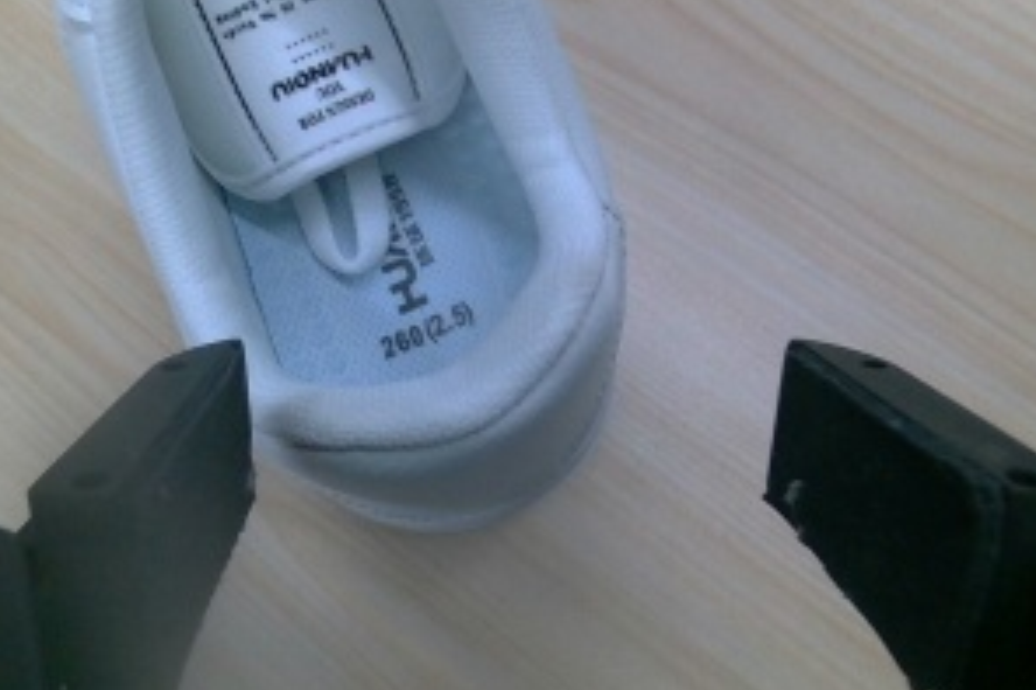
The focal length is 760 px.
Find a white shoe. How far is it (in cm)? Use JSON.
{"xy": [348, 138], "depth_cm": 15.2}
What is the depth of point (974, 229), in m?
0.206
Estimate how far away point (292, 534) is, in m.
0.203
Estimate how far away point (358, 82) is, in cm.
15.1
